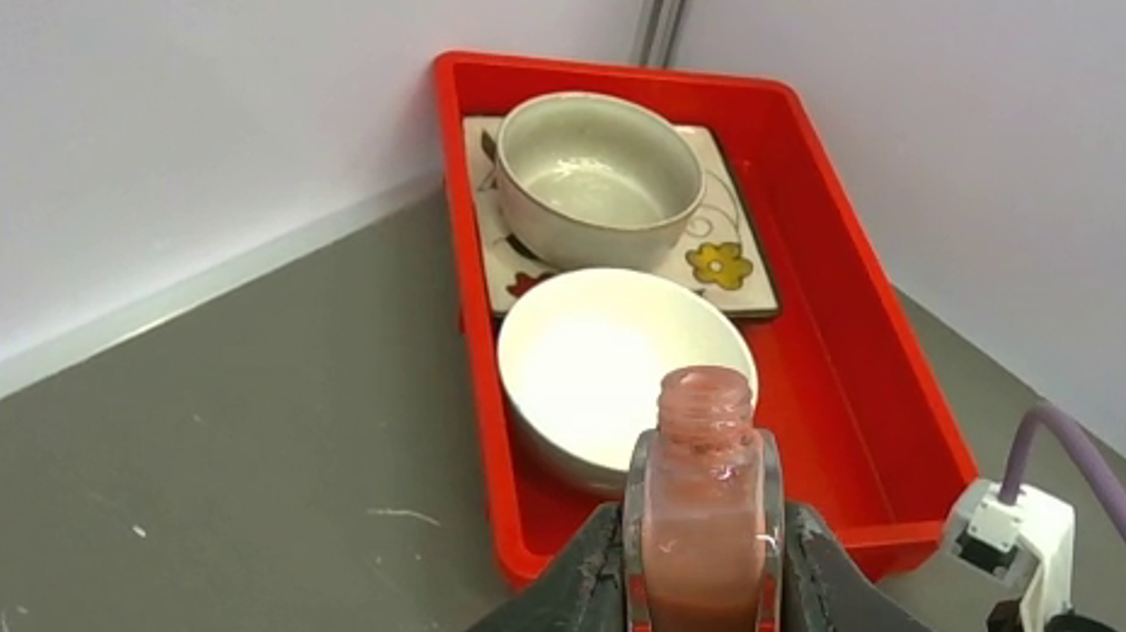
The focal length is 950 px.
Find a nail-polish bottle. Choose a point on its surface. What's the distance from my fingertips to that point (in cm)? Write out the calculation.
Where the fingertips would meet: pixel (706, 527), depth ~ 14.9 cm
Nail-polish bottle: pixel (705, 487), depth ~ 11.7 cm
Ahead = object depth - fingertip depth = 11.7 - 14.9 = -3.2 cm
Right of the fingertips ~ 0.0 cm
Down from the fingertips ~ -0.9 cm
Straight-line distance = sqrt(ahead**2 + right**2 + down**2) = sqrt((-3.2)**2 + 0.0**2 + (-0.9)**2) = 3.3 cm
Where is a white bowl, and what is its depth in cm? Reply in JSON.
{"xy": [594, 337], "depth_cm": 59.6}
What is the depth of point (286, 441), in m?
0.555
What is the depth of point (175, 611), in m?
0.479
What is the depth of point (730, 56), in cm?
84.0
